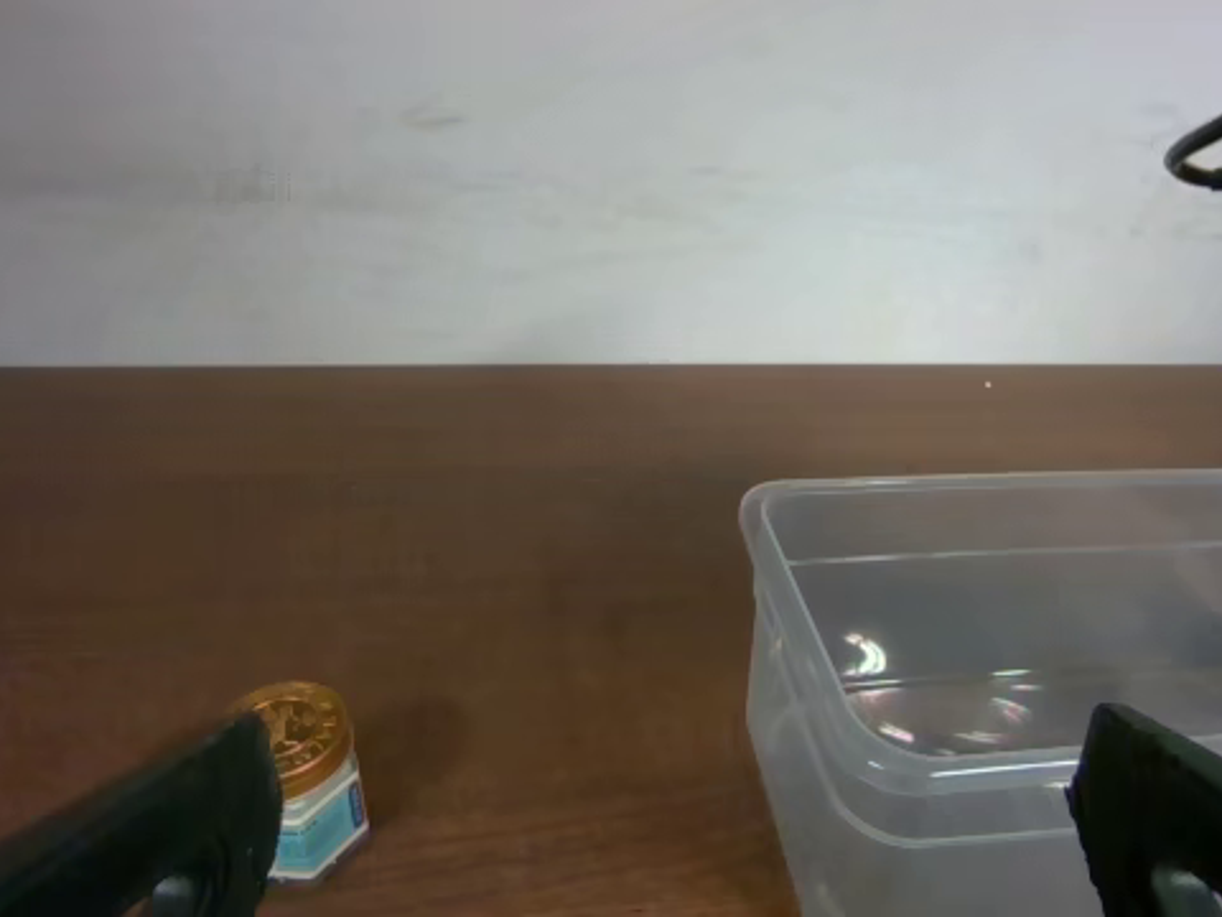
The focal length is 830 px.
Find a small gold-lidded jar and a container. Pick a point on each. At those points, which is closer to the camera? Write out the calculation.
Small gold-lidded jar: pixel (301, 709), depth ≈ 24.9 cm
Container: pixel (983, 602), depth ≈ 33.2 cm
Comparison: 24.9 < 33.2
Answer: small gold-lidded jar
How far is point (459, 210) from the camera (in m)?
0.560
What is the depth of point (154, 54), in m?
0.486
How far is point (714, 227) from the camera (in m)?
0.597
